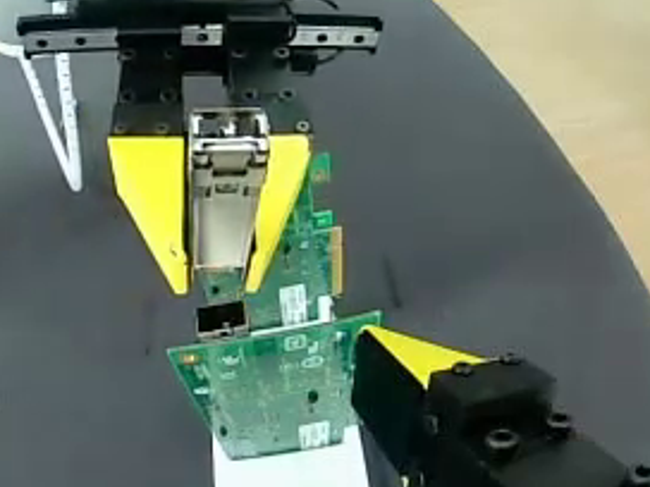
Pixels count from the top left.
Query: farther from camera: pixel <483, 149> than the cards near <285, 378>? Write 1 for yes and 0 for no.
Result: 1
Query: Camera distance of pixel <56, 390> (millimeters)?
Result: 285 mm
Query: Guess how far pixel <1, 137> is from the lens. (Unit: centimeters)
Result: 46.6 cm
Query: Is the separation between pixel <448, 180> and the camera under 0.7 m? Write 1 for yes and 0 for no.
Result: 1
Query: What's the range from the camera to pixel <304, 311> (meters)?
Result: 0.276 m
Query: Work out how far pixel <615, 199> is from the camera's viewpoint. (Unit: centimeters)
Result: 133.0 cm
